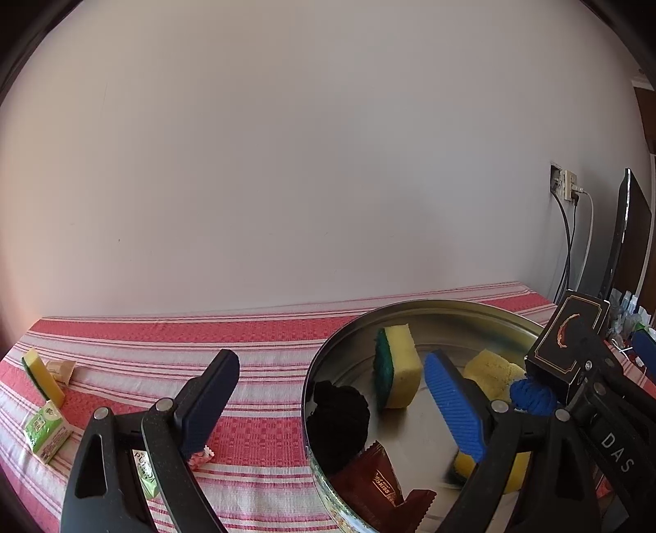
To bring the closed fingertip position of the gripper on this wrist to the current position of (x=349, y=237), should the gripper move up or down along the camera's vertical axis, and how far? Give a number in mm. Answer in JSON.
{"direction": "up", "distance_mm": 101}

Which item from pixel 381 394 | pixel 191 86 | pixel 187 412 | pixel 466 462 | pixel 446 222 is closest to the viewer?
pixel 187 412

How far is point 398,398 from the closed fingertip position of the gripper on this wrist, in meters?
0.10

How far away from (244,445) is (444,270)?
41.8 cm

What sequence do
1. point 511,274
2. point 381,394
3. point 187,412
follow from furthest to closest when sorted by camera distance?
1. point 511,274
2. point 381,394
3. point 187,412

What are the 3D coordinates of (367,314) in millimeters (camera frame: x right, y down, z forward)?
(35, 31, 237)

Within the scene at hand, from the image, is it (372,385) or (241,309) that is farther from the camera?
(241,309)

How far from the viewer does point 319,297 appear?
40.2 centimetres

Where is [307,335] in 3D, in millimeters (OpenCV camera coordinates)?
(-30, 70, 324)

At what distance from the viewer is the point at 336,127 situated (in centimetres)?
30.3

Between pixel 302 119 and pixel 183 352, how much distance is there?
0.35 meters

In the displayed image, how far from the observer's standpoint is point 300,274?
1.248 feet

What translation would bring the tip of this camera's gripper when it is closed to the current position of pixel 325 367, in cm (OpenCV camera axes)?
(-0.4, 3.6, 6.8)

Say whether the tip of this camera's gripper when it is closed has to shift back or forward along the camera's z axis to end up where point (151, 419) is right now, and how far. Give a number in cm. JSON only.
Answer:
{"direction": "back", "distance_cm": 7.7}

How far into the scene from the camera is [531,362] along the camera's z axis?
0.15 m

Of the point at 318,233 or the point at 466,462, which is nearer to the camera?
the point at 466,462

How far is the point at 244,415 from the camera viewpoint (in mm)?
199

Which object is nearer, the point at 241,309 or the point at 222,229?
the point at 222,229

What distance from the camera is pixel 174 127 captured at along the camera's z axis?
0.828 ft

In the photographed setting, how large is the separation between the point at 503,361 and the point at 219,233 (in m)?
0.39

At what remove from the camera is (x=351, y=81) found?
27.6 centimetres

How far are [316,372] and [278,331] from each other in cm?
15.8

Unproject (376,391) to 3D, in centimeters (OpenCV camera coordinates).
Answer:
(4.3, 10.4, 22.0)

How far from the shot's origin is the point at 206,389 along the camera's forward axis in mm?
75

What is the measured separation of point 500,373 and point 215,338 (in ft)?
1.12

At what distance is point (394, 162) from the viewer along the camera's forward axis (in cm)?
33.9

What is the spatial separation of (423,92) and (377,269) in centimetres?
31.1
